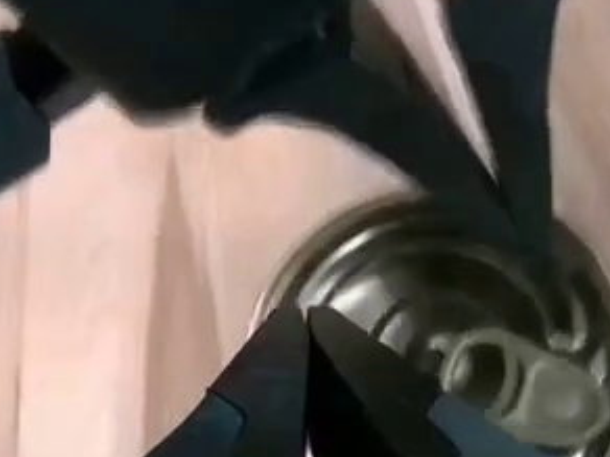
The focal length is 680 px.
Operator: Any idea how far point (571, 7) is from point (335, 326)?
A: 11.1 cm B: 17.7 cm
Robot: B: 17.7 cm
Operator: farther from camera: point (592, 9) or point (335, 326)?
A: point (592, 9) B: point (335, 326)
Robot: A: point (592, 9)
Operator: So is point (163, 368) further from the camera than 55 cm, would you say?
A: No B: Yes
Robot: A: No
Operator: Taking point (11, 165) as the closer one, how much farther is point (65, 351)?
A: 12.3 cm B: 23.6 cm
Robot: A: 12.3 cm
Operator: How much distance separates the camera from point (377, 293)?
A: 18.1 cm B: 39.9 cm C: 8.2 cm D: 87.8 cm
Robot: A: 18.1 cm
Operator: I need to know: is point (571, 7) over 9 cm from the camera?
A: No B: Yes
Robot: B: Yes
